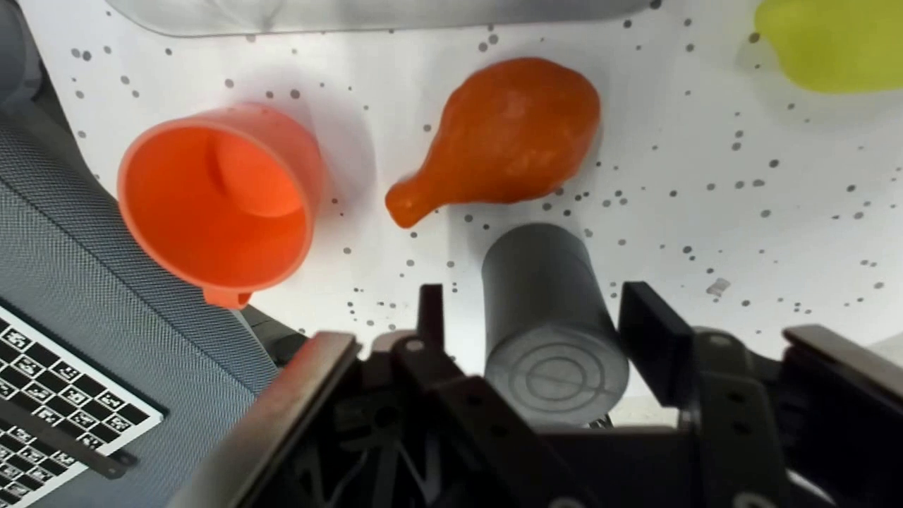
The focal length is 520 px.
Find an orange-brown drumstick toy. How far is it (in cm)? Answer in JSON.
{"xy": [514, 134], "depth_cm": 15.1}
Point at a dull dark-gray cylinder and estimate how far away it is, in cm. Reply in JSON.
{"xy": [540, 290], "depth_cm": 16.1}
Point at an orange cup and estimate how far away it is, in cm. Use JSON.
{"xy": [219, 204], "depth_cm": 19.0}
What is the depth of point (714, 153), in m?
0.180
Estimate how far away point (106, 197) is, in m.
0.355
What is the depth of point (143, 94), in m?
0.179
